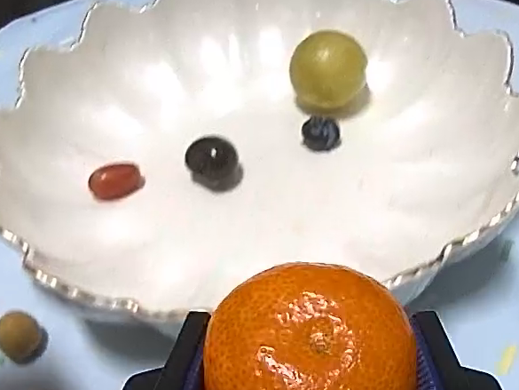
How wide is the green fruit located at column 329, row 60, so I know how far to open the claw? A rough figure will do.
5 cm.

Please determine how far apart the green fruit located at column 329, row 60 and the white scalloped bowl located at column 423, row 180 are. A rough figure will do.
9 cm.

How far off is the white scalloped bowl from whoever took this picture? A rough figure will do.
29 cm.

